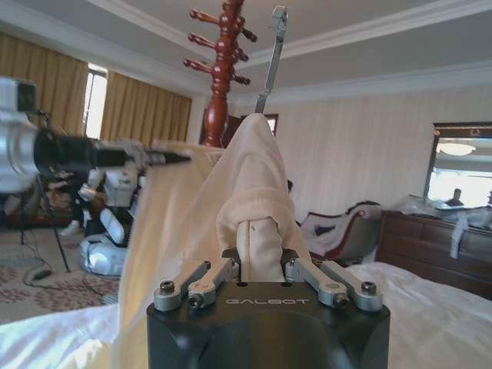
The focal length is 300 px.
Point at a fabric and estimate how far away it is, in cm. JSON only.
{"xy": [142, 111], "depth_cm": 521.2}
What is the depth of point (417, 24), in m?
2.56
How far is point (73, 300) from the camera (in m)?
1.93
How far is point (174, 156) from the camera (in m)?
0.41
